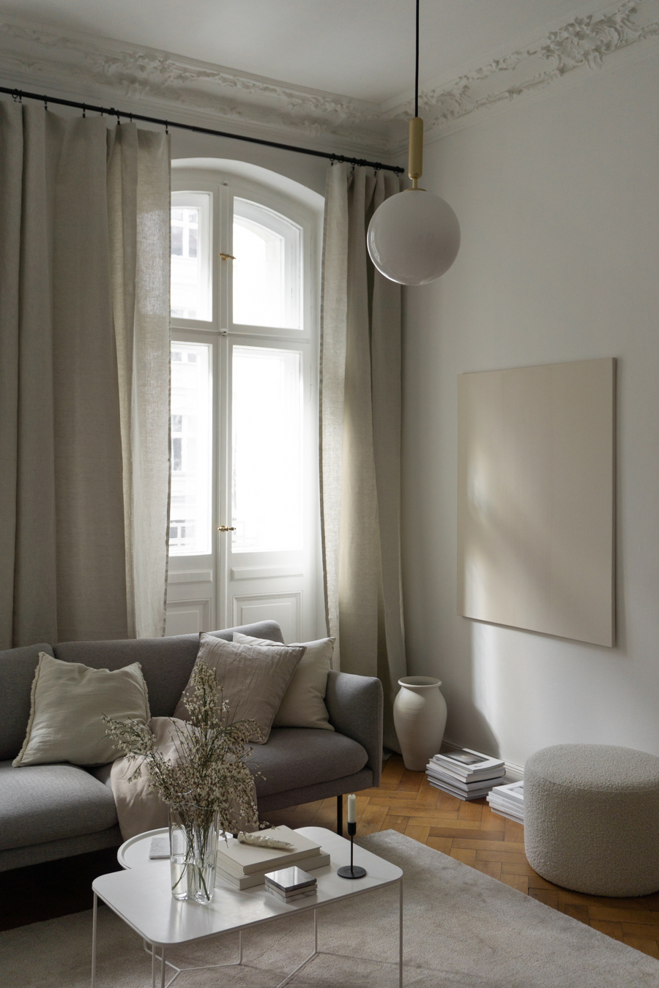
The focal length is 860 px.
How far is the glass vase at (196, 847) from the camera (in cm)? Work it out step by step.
Edge pixels: (194, 804), (194, 901)
Real span ≈ 24.5 cm
Span in pixels = 901 − 804 = 97 px
Depth = focal length × real span / span in pixels = 860 × 24.5 / 97 = 217.2 cm
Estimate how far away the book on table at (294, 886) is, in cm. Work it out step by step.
Edge pixels: (266, 890), (314, 877)
Real span ≈ 12.8 cm
Span in pixels = √((314 − 266)² + (890 − 877)²) = 50 px
Depth = focal length × real span / span in pixels = 860 × 12.8 / 50 = 220.2 cm
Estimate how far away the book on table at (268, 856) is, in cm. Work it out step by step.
Edge pixels: (217, 862), (312, 840)
Real span ≈ 26.4 cm
Span in pixels = √((312 − 217)² + (862 − 840)²) = 98 px
Depth = focal length × real span / span in pixels = 860 × 26.4 / 98 = 231.7 cm
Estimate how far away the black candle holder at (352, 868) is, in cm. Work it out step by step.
Edge pixels: (349, 823), (360, 878)
Real span ≈ 15.4 cm
Span in pixels = √((360 − 349)² + (878 − 823)²) = 56 px
Depth = focal length × real span / span in pixels = 860 × 15.4 / 56 = 236.5 cm
